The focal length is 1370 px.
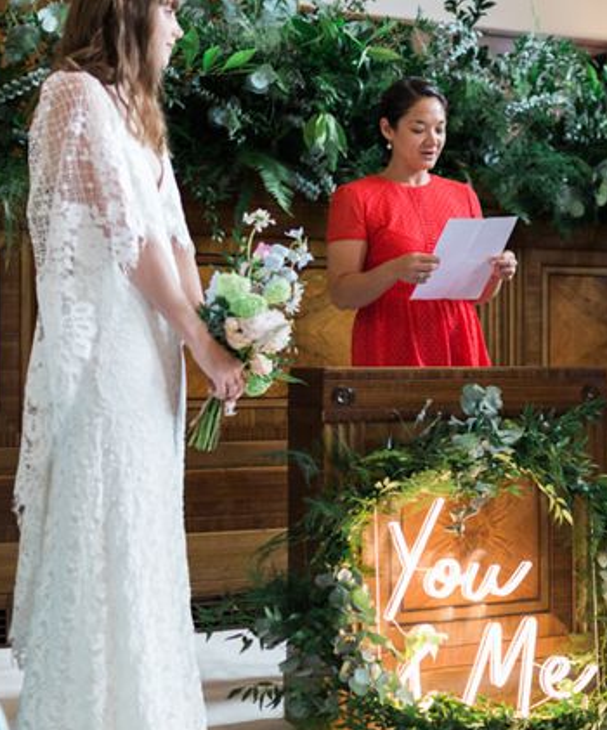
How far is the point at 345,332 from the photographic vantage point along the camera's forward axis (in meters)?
4.47

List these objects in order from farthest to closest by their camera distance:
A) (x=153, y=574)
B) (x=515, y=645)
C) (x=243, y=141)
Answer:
(x=243, y=141), (x=515, y=645), (x=153, y=574)

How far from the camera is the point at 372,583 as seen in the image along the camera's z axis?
2.97 meters

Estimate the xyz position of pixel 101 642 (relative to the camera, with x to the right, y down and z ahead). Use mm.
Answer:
(-357, 490, 2439)

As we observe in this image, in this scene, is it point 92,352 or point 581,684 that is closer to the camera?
point 92,352

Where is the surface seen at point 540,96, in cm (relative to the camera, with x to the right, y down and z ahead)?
(78, -89, 453)

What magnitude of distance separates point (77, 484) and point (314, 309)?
6.71 ft

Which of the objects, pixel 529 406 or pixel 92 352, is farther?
pixel 529 406

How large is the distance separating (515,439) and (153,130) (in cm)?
107

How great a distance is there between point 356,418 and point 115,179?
2.84 ft

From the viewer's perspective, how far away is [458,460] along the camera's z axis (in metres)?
2.99

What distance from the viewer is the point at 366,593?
2.89 m

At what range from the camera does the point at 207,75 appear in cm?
413

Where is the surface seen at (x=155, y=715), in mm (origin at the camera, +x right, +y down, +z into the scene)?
(-262, 619, 2439)

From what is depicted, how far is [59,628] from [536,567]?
3.89 feet

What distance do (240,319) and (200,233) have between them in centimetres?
186

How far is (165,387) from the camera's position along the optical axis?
258 cm

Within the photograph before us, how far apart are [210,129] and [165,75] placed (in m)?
0.24

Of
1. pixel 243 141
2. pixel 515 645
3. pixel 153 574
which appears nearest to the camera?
pixel 153 574

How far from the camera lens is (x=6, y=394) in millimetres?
4095

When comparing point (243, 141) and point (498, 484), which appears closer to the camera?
point (498, 484)

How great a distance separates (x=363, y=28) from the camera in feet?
14.2

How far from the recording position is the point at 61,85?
2472 mm
